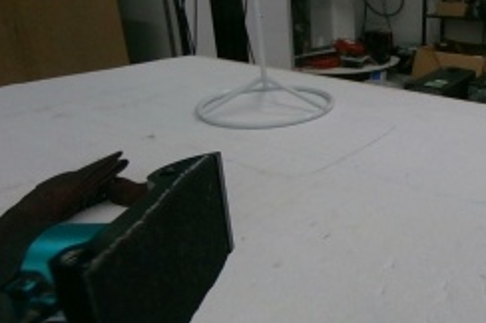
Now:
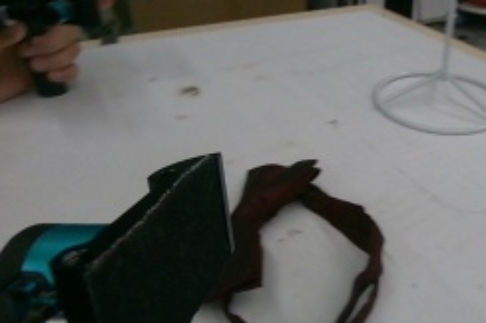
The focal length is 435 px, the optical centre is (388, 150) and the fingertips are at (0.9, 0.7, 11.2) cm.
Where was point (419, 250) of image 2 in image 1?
[247, 211]
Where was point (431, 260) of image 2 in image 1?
[261, 215]
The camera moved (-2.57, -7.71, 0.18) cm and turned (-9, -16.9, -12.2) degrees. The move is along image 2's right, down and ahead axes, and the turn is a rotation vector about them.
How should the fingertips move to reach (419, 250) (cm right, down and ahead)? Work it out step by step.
In image 1: (247, 211)
Lens distortion: small
Corrected for the turn = (247, 211) rotated by (9, 16.9, 12.2) degrees = (378, 125)
Shift in y = 125 - 250 = -125 px
Pixels from centre = 125 - 150 = -25 px
Depth = (focal length · move down - pixels from centre · move ahead) / shift = (435 · (-7.71) - (-25) · 0.18) / (-125) = (-3353.85 - (-4.5)) / (-125) = -3349.35 / (-125) = 26.8 cm
Right of the camera = (x - centre x) · depth / focal length = (419 - 388) · 26.8 / 435 = 1.9 cm
Down from the camera = (y - centre y) · depth / focal length = (250 - 150) · 26.8 / 435 = 6.2 cm
From the fingertips = (right, down, depth) - fingertips = (1.9, 6.2, 26.8) - (0.9, 0.7, 11.2) = (1.0, 5.5, 15.6) cm
Is that point where the fingertips would close? no
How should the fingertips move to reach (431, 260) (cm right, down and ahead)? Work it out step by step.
In image 1: (261, 215)
Lens distortion: small
Corrected for the turn = (261, 215) rotated by (9, 16.9, 12.2) degrees = (389, 131)
Shift in y = 131 - 260 = -129 px
Pixels from centre = 131 - 150 = -19 px
Depth = (focal length · move down - pixels from centre · move ahead) / shift = (435 · (-7.71) - (-19) · 0.18) / (-129) = (-3353.85 - (-3.42)) / (-129) = -3350.43 / (-129) = 26.0 cm
Right of the camera = (x - centre x) · depth / focal length = (431 - 388) · 26.0 / 435 = 2.6 cm
Down from the camera = (y - centre y) · depth / focal length = (260 - 150) · 26.0 / 435 = 6.6 cm
From the fingertips = (right, down, depth) - fingertips = (2.6, 6.6, 26.0) - (0.9, 0.7, 11.2) = (1.7, 5.9, 14.8) cm
Is that point where the fingertips would close? no
